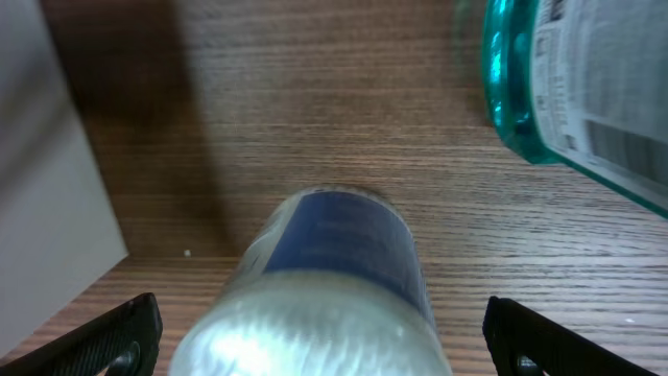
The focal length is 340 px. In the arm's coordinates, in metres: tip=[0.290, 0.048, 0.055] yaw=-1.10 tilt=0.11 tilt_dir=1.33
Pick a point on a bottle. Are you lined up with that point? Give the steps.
Bottle: at (320, 311)
Spot straight below the gripper: (344, 210)
Offset right in the image ~ -0.001 m
Offset up in the image ~ 0.013 m, ignoring height (the point only appears below the landing spot because of the viewpoint)
Image right, in the arm's axes = (cos(yaw), sin(yaw)) = (cos(-1.10), sin(-1.10)) = (0.454, -0.891)
Image up, in the arm's axes = (-sin(yaw), cos(yaw)) = (0.891, 0.454)
Move = offset right * image right + offset up * image up = -0.001 * (0.454, -0.891) + 0.013 * (0.891, 0.454) = (0.011, 0.007) m
Goal = tip + move = (0.290, 0.048) + (0.011, 0.007) = (0.301, 0.055) m
Length of the move = sqrt(0.011**2 + 0.007**2) = 0.013 m
Lined up (within 0.02 m)? 0.013 < 0.02, so yes
